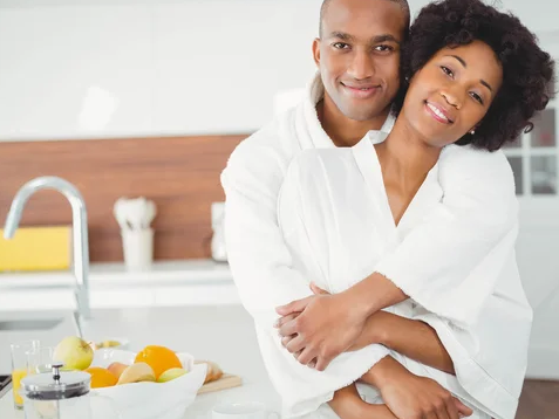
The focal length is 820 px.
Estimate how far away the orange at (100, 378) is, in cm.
161.1
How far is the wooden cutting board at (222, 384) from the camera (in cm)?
188.8
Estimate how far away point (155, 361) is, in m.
1.69
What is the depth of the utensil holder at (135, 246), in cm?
447.3
